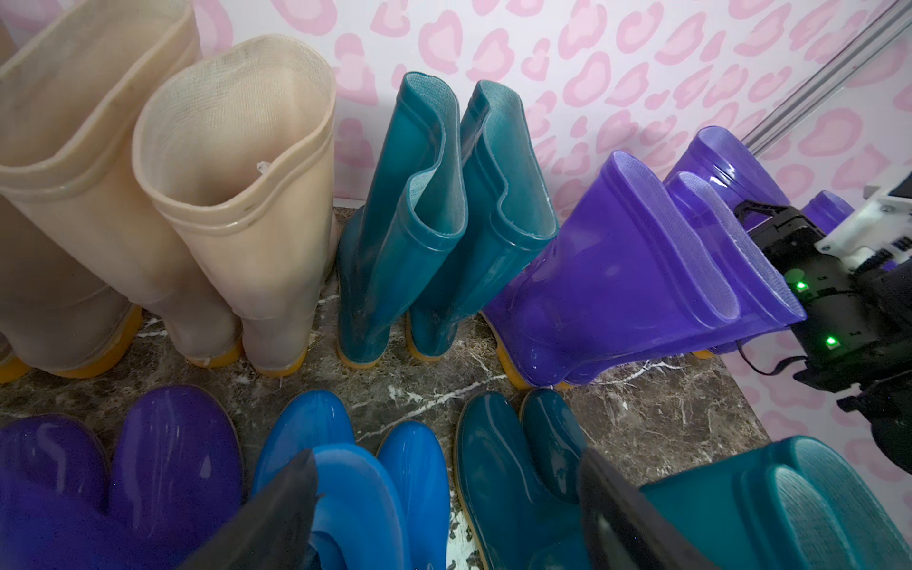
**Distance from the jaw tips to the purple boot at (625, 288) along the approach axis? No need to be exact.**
Roughly 0.19 m

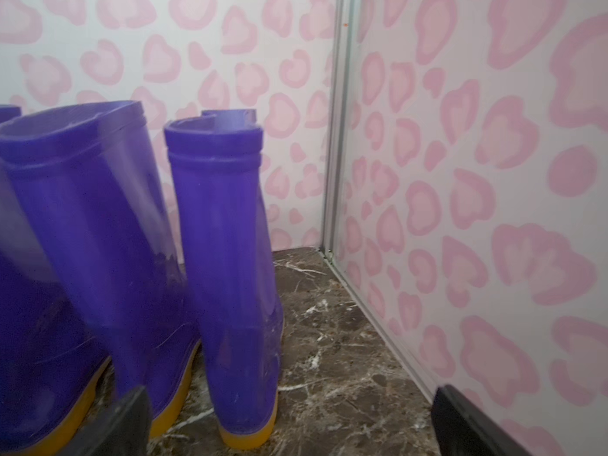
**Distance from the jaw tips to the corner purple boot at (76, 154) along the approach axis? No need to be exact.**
Roughly 0.09 m

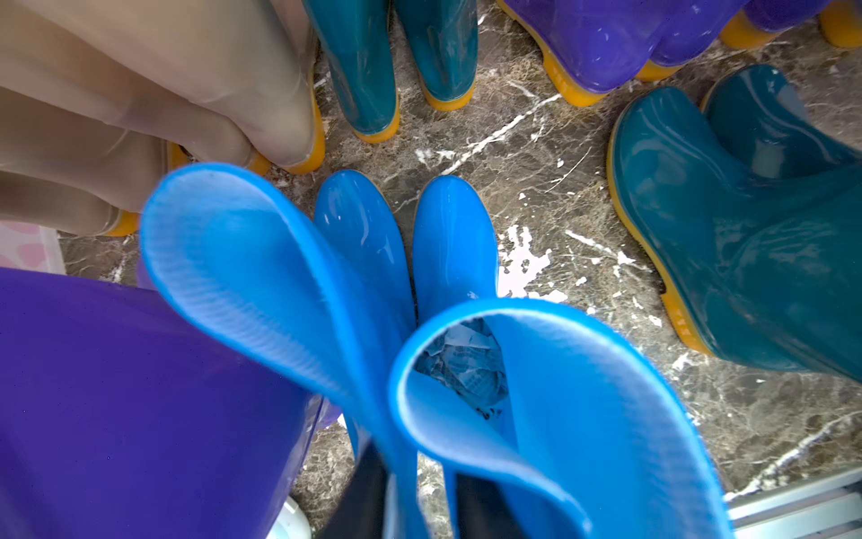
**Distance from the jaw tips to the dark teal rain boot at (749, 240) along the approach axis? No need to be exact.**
Roughly 0.15 m

